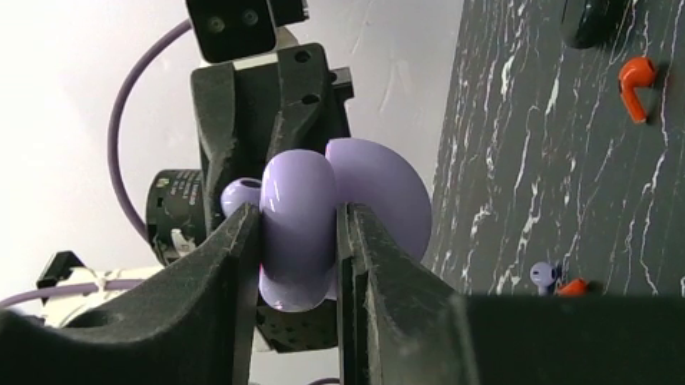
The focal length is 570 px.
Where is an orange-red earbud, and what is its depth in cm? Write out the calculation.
Pixel: (638, 75)
Endpoints: (637, 57), (637, 122)
Size in the image = 122 − 57 = 65 px
Actual size ≈ 3.2 cm
Distance = focal length × actual size ÷ size in the image = 570 × 3.2 ÷ 65 = 28.1 cm
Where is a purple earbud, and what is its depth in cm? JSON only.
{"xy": [542, 272], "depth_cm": 35.8}
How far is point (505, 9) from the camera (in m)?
0.563
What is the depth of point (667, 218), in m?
0.252
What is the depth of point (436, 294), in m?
0.084
